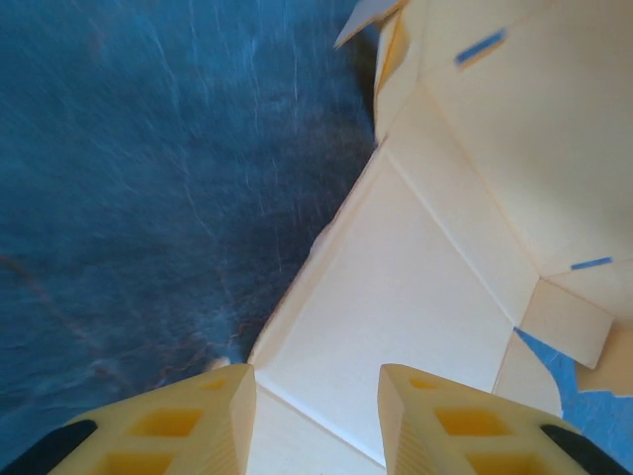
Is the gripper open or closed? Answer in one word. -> Open
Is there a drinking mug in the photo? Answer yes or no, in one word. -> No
I need the actual distance from the spot at pixel (542, 57) to the creased panel at pixel (415, 287), not the on-screen one. No need to be exact. -> approximately 10 centimeters
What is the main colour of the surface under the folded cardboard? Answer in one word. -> Blue
